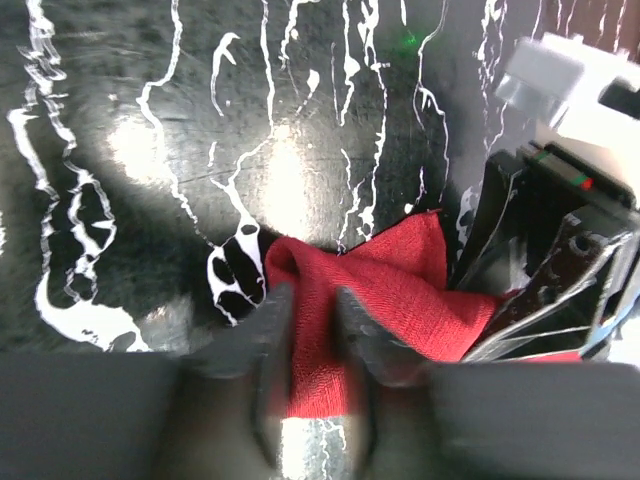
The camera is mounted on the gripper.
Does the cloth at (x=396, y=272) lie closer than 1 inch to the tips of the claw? No
